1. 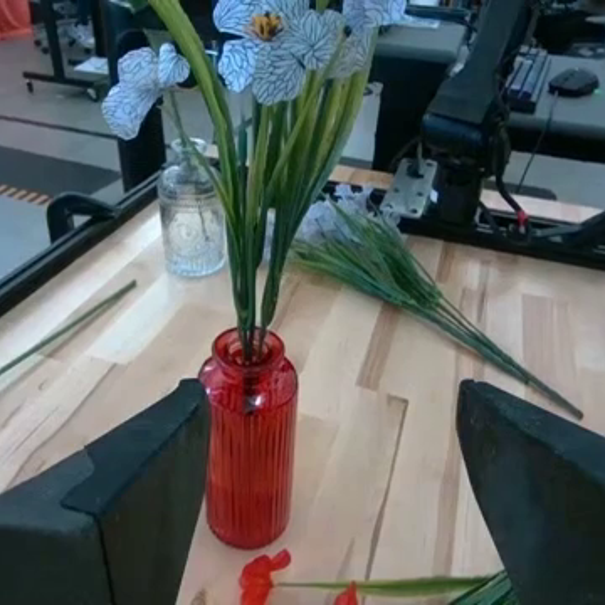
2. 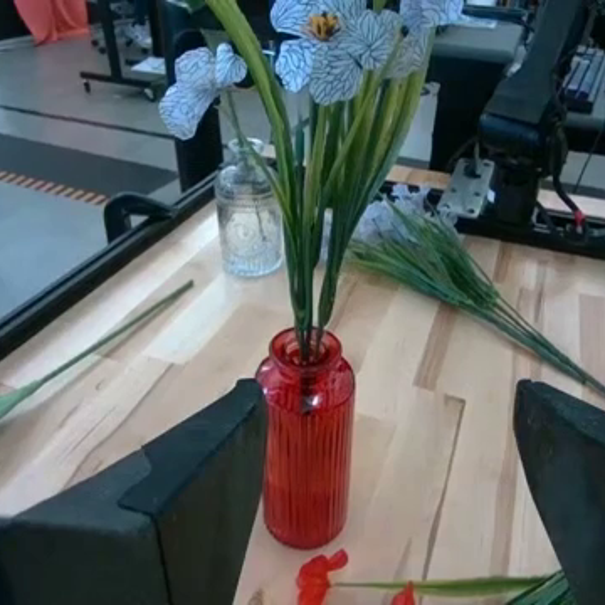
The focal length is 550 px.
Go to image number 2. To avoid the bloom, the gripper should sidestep right.
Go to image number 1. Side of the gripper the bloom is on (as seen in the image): left
